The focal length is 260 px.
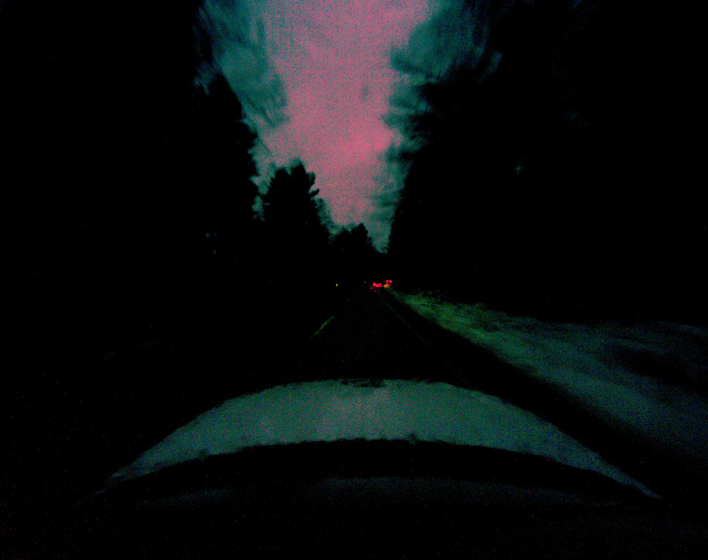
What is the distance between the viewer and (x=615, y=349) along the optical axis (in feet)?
15.2

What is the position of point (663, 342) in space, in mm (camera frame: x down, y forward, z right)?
(970, 4061, 4669)

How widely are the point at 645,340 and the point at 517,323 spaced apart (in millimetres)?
4099

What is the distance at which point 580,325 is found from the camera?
6612 millimetres

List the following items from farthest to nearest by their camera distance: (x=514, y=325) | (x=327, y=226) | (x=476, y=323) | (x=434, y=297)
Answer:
(x=327, y=226)
(x=434, y=297)
(x=476, y=323)
(x=514, y=325)

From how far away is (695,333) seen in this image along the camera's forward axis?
3.82 metres

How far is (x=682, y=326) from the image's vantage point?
164 inches

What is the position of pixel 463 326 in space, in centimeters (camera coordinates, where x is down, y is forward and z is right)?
(143, 808, 318)

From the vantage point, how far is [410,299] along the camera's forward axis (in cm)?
2056

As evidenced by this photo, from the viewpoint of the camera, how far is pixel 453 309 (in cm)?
1316

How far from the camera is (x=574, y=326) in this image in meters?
6.65

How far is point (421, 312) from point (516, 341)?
5.36m

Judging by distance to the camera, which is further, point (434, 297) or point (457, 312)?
point (434, 297)

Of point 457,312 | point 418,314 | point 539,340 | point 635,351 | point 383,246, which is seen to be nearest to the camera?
point 635,351

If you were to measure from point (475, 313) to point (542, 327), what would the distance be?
150 inches

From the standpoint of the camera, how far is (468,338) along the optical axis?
689cm

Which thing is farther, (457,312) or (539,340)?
(457,312)

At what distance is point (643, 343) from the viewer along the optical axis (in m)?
4.31

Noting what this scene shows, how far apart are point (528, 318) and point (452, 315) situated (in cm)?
335

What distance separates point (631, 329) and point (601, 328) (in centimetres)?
82

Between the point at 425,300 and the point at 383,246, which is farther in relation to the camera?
the point at 383,246

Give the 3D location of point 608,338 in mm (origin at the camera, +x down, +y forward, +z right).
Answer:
(1119, 5019, 4722)

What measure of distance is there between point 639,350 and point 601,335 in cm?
110
